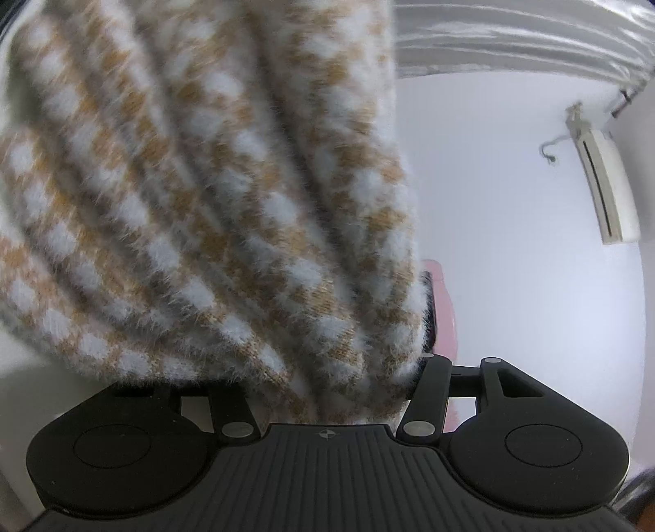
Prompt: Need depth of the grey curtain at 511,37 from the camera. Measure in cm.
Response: Roughly 89.3 cm

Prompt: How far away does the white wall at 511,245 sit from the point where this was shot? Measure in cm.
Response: Roughly 152.6 cm

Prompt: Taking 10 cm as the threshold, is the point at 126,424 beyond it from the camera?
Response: Nope

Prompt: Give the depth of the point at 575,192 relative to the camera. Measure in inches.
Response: Roughly 57.1 in

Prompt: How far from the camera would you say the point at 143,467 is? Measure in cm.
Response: Roughly 4.2 cm

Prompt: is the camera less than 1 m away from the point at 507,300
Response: Nope

